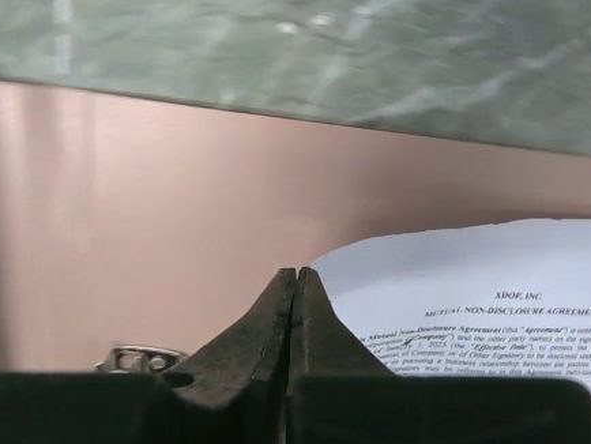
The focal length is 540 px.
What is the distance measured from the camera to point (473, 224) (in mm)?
199

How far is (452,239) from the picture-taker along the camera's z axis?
0.660 ft

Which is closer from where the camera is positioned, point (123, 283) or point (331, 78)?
point (331, 78)

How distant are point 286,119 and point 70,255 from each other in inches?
3.79

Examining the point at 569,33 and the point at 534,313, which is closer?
the point at 569,33

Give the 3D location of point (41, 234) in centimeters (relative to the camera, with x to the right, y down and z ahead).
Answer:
(-9.3, 0.5, 19.8)

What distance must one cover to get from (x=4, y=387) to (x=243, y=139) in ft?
0.51

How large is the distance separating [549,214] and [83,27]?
0.17m

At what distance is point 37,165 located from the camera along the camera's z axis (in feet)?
0.61

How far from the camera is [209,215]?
196mm

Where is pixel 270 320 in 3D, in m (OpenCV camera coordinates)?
(-0.005, 0.019, 0.102)

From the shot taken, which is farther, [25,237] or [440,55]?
[25,237]

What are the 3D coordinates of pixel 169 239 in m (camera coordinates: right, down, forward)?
(-0.046, 0.006, 0.200)

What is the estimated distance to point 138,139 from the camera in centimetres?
18.3

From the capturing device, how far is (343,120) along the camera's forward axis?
0.594ft

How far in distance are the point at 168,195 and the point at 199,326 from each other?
57 mm

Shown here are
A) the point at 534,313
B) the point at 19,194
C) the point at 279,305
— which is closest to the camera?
the point at 279,305

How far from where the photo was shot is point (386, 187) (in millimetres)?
191

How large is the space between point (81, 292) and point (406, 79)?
0.14 meters

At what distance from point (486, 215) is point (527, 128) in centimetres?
3.5

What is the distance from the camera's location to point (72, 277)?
206mm

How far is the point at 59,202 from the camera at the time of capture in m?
0.19

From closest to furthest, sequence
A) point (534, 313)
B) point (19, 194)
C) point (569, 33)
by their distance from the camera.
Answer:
point (569, 33)
point (19, 194)
point (534, 313)
